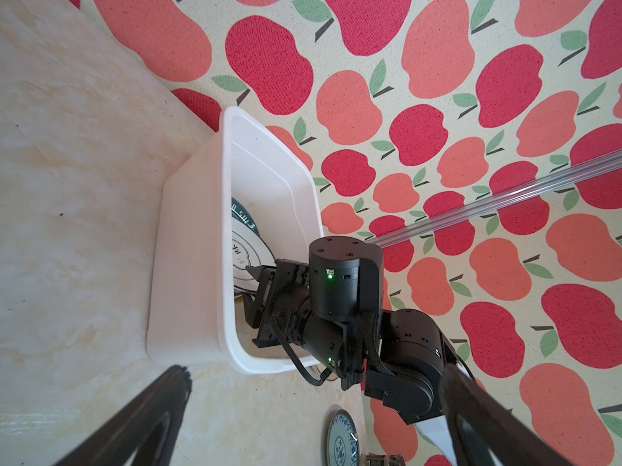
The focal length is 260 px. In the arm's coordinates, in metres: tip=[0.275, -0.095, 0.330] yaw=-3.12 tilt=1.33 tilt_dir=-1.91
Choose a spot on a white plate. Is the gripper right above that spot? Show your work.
White plate: pixel (246, 251)
Going straight down, the gripper lands at: (17, 427)
Error right in the image ≈ 0.173 m
Error up in the image ≈ 0.251 m
Image right, in the arm's axes = (cos(yaw), sin(yaw)) = (cos(-3.12), sin(-3.12)) = (-1.000, -0.022)
Image up, in the arm's axes = (-sin(yaw), cos(yaw)) = (0.022, -1.000)
Move = error right × image right + error up × image up = 0.173 × (-1.000, -0.022) + 0.251 × (0.022, -1.000) = (-0.167, -0.255) m
Goal = tip + move = (0.275, -0.095) + (-0.167, -0.255) = (0.108, -0.350) m
Distance to move = √((-0.167)² + (-0.255)²) = 0.305 m
Lined up (within 0.02 m)? 0.305 ≥ 0.02, so no
